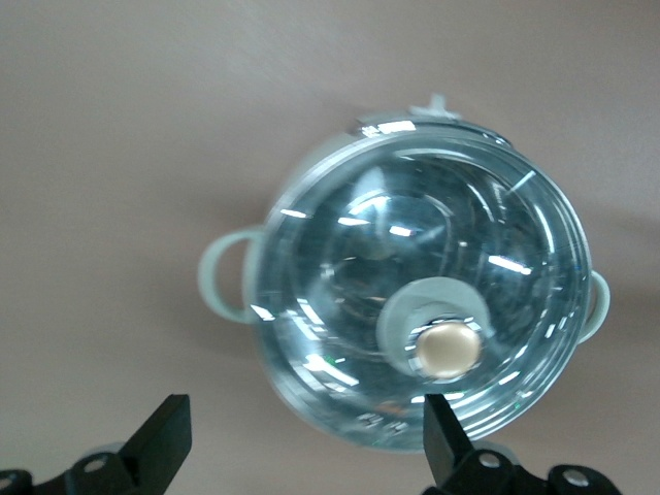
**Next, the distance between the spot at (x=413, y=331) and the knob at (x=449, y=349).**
0.9 inches

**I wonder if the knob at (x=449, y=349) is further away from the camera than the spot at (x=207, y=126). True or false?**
false

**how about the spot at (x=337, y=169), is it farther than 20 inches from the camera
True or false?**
false

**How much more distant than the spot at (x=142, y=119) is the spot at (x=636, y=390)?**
4.6 inches

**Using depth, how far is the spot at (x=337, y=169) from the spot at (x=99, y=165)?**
9.8 inches

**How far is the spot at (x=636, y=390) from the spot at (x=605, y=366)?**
2.2 inches

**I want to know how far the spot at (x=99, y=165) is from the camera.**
14.7 inches

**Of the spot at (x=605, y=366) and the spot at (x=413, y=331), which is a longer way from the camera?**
the spot at (x=605, y=366)

